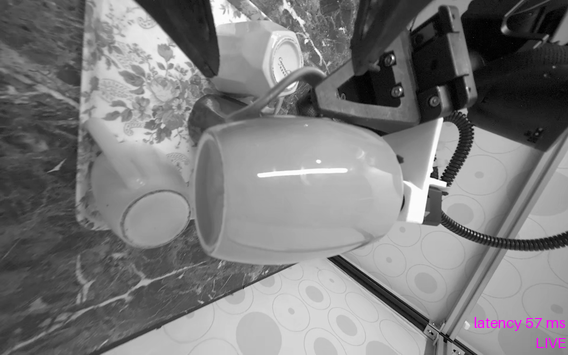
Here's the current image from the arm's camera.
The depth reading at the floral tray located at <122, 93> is 212 millimeters.
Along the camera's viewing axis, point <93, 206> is 229 millimeters out.
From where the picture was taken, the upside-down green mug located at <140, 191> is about 166 millimeters away.
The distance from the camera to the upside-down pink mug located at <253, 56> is 198 millimeters.
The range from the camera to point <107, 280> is 269 millimeters.
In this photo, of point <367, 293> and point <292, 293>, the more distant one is point <367, 293>.
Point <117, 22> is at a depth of 191 millimeters.
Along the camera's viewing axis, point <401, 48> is 142 millimeters out.
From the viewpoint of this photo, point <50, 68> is 175 millimeters away.
